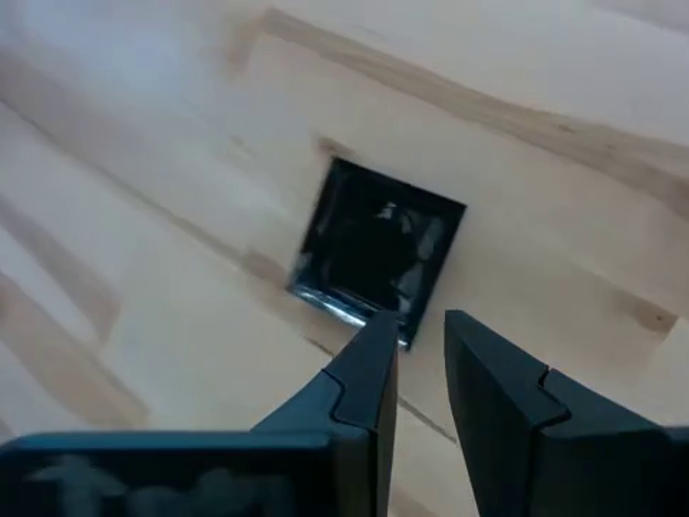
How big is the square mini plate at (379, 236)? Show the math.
Actual size: about 6.5 cm
Edge pixels: (346, 320), (400, 181)
Size in pixels = sqrt((400 - 346)^2 + (320 - 181)^2) = 149 px
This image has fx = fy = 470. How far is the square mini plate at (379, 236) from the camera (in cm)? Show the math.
Depth = focal length * actual size / size in pixels = 470 * 6.5 / 149 = 20.5 cm
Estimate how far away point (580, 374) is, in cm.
17.4
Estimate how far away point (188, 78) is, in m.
0.251
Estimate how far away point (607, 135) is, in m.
0.172
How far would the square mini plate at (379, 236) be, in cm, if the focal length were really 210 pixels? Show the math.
Depth = focal length * actual size / size in pixels = 210 * 6.5 / 149 = 9.2 cm
